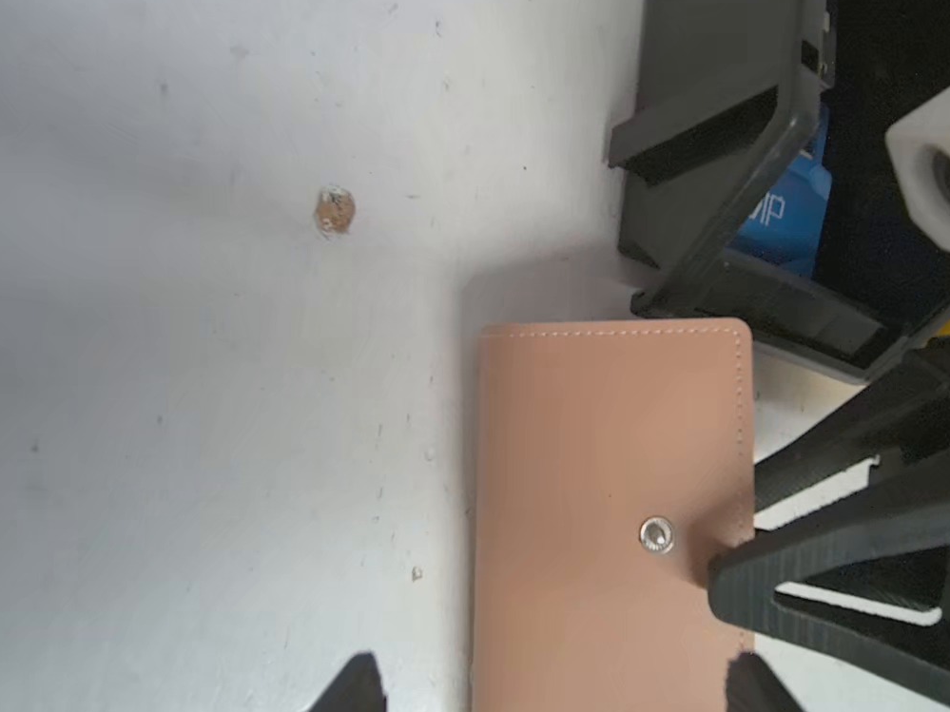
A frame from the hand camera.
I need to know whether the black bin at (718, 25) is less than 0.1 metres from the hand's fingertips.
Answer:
No
